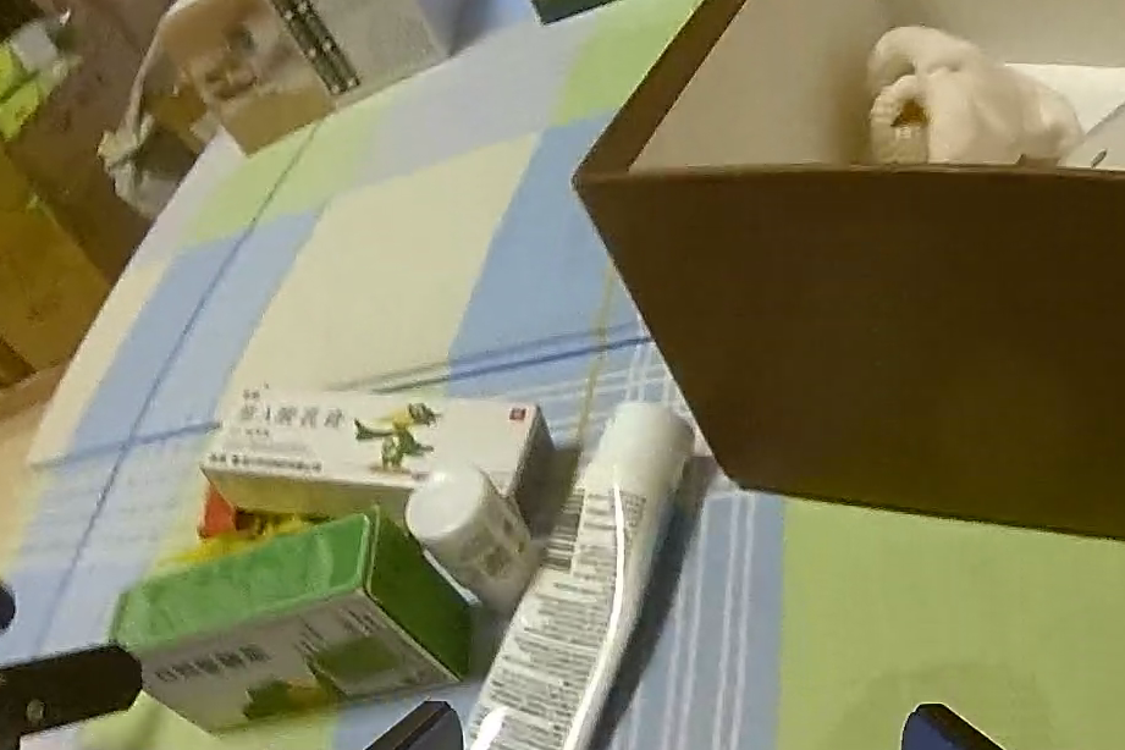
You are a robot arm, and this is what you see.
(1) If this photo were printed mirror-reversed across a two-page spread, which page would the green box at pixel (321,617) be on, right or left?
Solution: right
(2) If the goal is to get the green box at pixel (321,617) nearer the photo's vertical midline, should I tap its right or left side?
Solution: left
